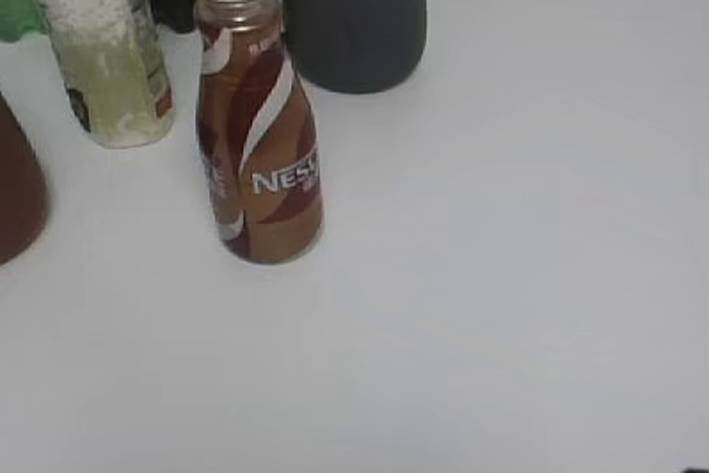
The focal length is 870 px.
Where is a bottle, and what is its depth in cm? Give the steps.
Pixel: (254, 111)
Edges: (198, 118), (310, 109)
Span in the image = √((310 − 198)² + (118 − 109)²) = 112 px
Physical span ≈ 5.0 cm
Distance from the camera = focal length × physical span ÷ span in the image = 870 × 5.0 ÷ 112 = 38.8 cm
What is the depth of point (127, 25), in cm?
45.0
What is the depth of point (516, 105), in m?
0.546
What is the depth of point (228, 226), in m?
0.440
